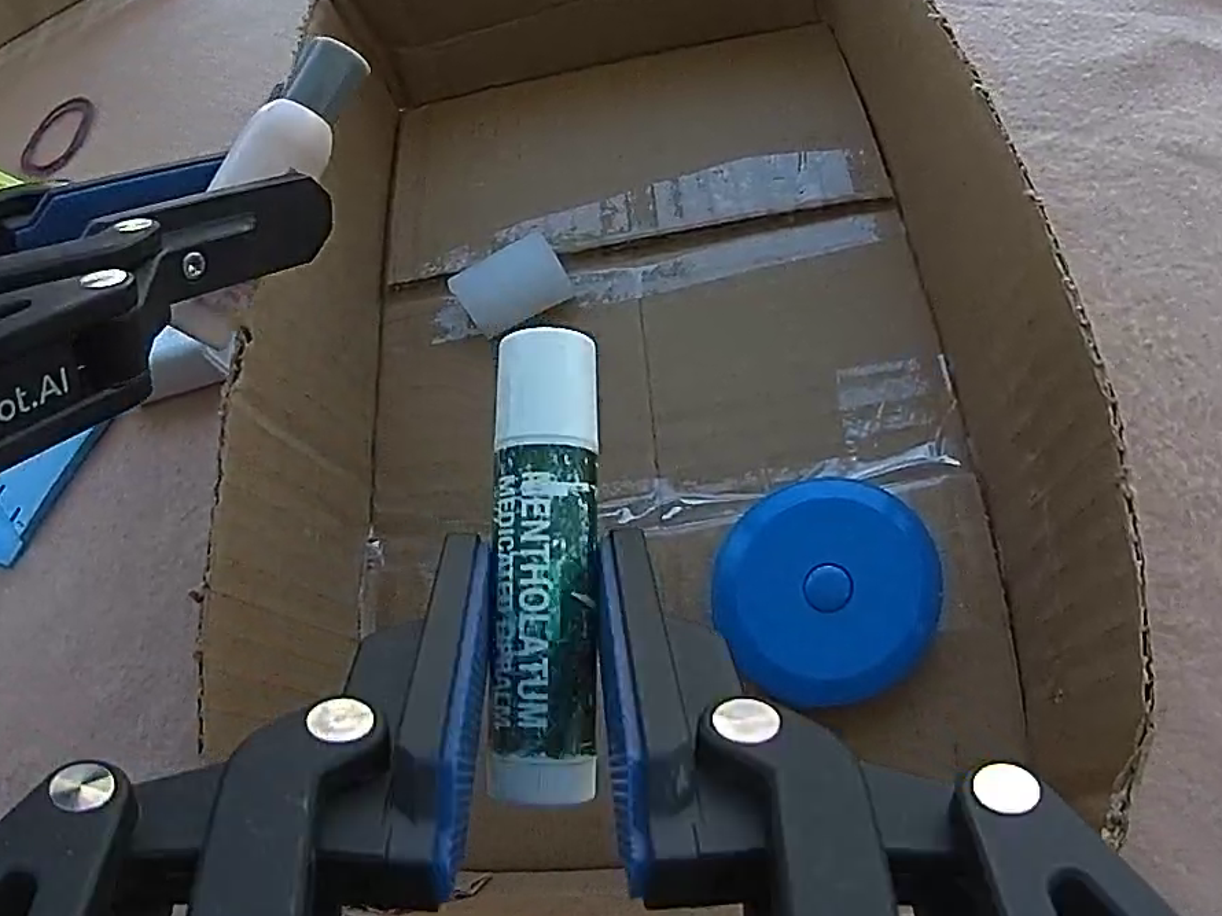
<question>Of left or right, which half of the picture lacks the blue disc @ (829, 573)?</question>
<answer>left</answer>
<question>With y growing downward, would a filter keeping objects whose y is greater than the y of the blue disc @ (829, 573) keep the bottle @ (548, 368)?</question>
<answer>no</answer>
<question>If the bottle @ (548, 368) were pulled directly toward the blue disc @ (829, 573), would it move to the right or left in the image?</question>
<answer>right</answer>
